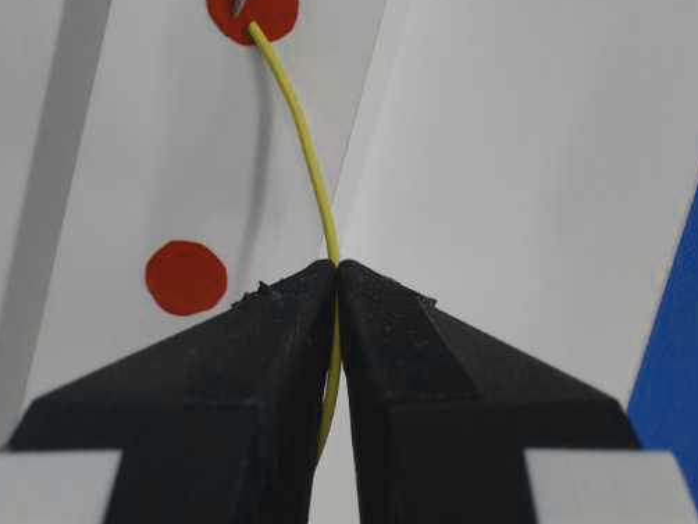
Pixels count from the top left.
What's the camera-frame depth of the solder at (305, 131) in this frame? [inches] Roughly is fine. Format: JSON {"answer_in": 7}
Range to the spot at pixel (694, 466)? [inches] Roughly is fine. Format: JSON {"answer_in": 9}
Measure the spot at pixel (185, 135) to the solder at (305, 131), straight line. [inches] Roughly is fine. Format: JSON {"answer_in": 1}
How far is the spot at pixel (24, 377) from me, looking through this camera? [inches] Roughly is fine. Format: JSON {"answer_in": 8}
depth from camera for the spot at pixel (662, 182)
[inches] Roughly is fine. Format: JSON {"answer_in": 8}
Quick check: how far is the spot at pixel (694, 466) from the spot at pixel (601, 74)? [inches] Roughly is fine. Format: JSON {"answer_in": 4}
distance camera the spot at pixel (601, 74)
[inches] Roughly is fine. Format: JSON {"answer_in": 8}
